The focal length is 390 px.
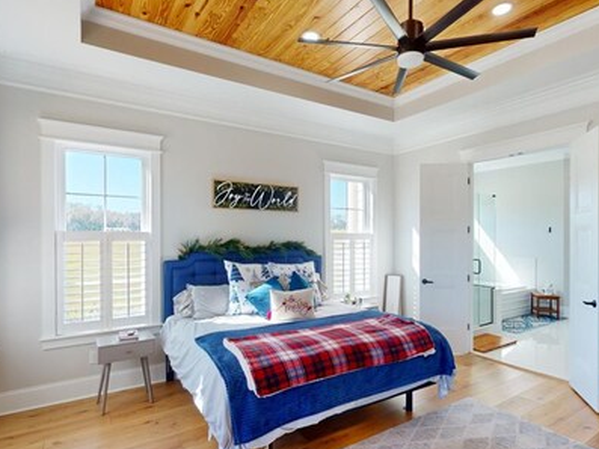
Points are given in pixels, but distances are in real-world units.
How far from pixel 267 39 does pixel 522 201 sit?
19.3 ft

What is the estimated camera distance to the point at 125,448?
2659 mm

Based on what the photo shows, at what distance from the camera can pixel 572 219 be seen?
347cm

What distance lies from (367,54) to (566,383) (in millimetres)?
3599

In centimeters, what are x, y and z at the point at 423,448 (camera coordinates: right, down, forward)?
(84, 150, 250)

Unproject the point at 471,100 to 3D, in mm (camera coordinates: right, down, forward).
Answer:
(1774, -1272, 3893)

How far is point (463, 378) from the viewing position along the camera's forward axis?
3.69 m

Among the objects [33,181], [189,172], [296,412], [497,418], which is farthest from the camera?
[189,172]

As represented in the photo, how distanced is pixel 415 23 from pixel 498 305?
4.65m

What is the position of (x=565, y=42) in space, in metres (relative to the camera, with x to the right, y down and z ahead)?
(2.13, -1.45, 3.00)

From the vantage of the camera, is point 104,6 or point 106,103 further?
point 106,103

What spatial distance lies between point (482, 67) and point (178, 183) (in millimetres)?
3156

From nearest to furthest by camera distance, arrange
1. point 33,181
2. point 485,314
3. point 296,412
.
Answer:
point 296,412 < point 33,181 < point 485,314

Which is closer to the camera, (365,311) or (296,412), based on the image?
(296,412)

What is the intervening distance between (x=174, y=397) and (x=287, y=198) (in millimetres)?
2388

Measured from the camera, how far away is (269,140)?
457 centimetres

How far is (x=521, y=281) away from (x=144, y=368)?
258 inches

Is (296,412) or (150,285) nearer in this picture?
(296,412)

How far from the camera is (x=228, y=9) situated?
2.92m

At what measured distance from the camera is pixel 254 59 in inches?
146

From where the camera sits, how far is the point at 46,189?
11.2 ft

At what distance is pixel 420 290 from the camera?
182 inches

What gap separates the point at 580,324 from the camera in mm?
3228
